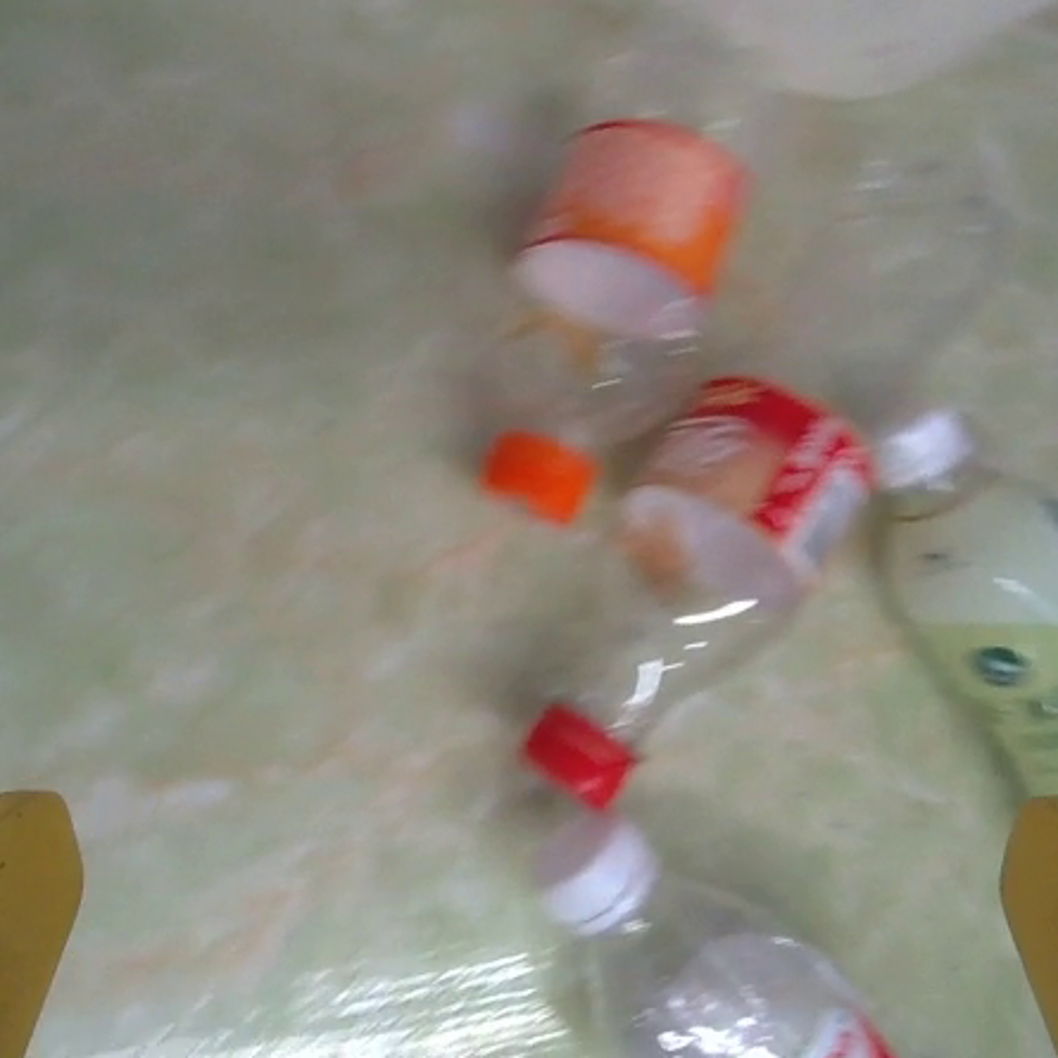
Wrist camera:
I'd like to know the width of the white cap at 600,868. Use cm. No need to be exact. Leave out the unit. 3
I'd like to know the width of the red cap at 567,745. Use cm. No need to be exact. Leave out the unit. 2
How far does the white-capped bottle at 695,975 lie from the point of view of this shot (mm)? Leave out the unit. 254
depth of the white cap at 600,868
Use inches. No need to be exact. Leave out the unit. 10
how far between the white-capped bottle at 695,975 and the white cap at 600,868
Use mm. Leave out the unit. 45
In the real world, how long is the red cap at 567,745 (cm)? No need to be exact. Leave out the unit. 3
